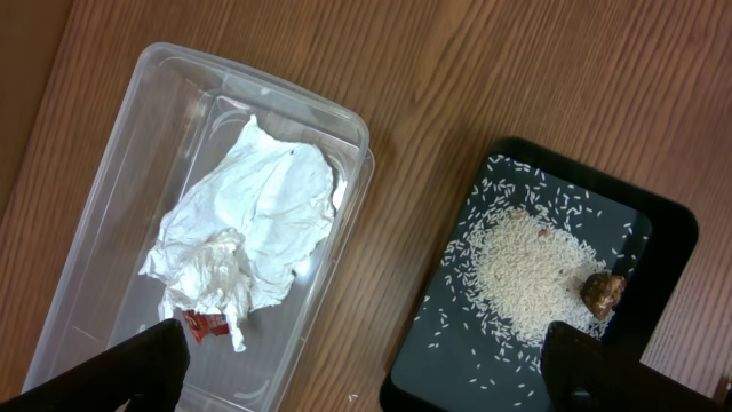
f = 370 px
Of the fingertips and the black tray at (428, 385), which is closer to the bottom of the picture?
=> The black tray at (428, 385) is closer to the bottom edge than the fingertips.
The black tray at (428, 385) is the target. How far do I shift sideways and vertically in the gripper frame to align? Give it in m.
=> Shift 0.063 m to the right and 0.241 m down.
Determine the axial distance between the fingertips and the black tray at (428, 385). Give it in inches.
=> Roughly 7.3 in.
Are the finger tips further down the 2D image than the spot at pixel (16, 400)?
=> No.
